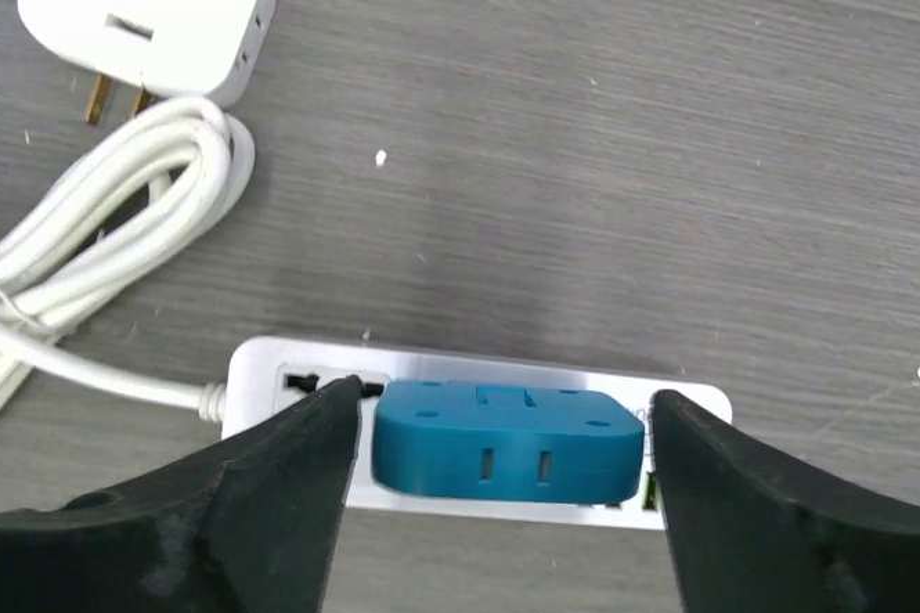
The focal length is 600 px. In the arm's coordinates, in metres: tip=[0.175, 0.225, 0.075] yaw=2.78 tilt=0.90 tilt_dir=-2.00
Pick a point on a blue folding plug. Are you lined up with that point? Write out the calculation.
Blue folding plug: pixel (473, 442)
Going straight down, the gripper lands at: (503, 401)
Gap right in the image ≈ -0.008 m
Gap up in the image ≈ -0.005 m
Image right, in the arm's axes = (cos(yaw), sin(yaw)) = (cos(2.78), sin(2.78)) = (-0.935, 0.354)
Image up, in the arm's axes = (-sin(yaw), cos(yaw)) = (-0.354, -0.935)
Move = gap right · image right + gap up · image up = -0.008 · (-0.935, 0.354) + (-0.005) · (-0.354, -0.935) = (0.009, 0.002) m
Goal = tip + move = (0.175, 0.225) + (0.009, 0.002) = (0.184, 0.227) m
Distance to move = √(0.009² + 0.002²) = 0.009 m
Lined up (within 0.02 m)? 0.009 < 0.02, so yes
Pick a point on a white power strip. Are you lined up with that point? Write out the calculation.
White power strip: pixel (273, 359)
Going straight down, the gripper lands at: (503, 401)
Gap right in the image ≈ -0.067 m
Gap up in the image ≈ 0.010 m
Image right, in the arm's axes = (cos(yaw), sin(yaw)) = (cos(2.78), sin(2.78)) = (-0.935, 0.354)
Image up, in the arm's axes = (-sin(yaw), cos(yaw)) = (-0.354, -0.935)
Move = gap right · image right + gap up · image up = -0.067 · (-0.935, 0.354) + 0.010 · (-0.354, -0.935) = (0.059, -0.033) m
Goal = tip + move = (0.175, 0.225) + (0.059, -0.033) = (0.234, 0.192) m
Distance to move = √(0.059² + (-0.033)²) = 0.068 m
Lined up (within 0.02 m)? 0.068 ≥ 0.02, so no
